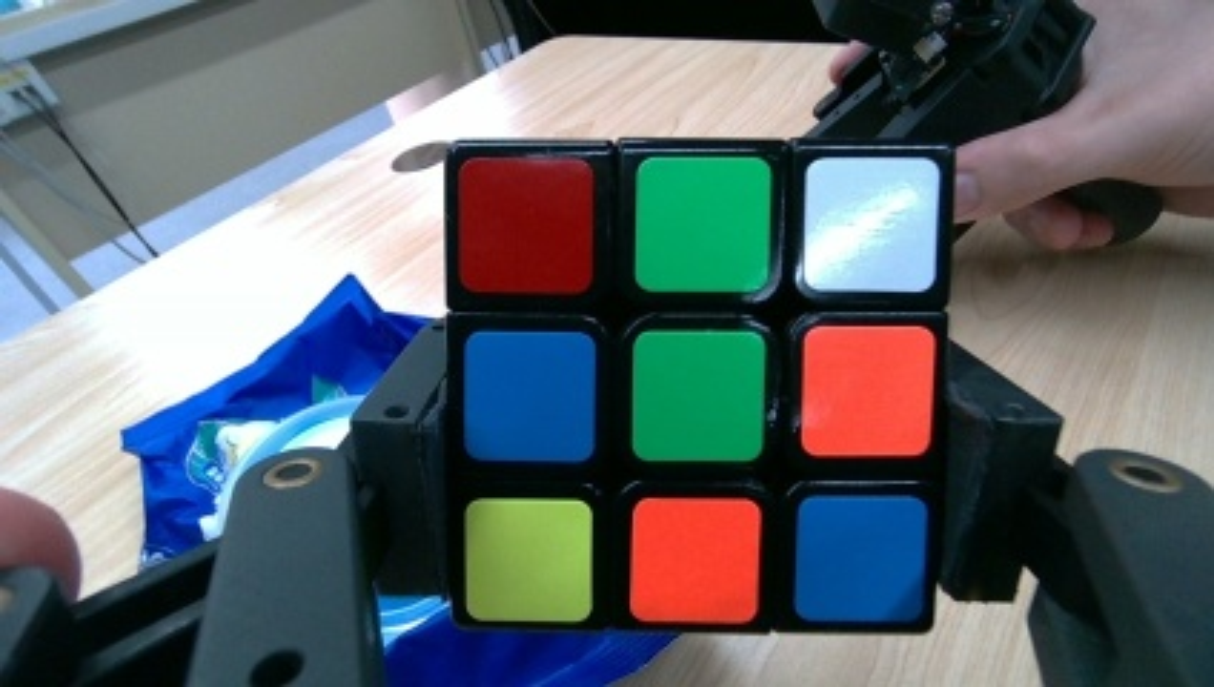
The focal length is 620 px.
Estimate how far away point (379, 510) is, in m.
0.073
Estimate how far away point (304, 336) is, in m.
0.252
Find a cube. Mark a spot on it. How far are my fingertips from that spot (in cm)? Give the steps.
Where the fingertips would meet: at (662, 378), depth ~ 11.2 cm
Cube: at (694, 387), depth ~ 7.8 cm
Forward = object depth - fingertip depth = 7.8 - 11.2 = -3.4 cm
Right of the fingertips ~ 0.1 cm
Down from the fingertips ~ -0.1 cm
Total distance = sqrt(forward**2 + right**2 + down**2) = sqrt((-3.4)**2 + 0.1**2 + (-0.1)**2) = 3.4 cm
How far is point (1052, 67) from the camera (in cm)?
18.9
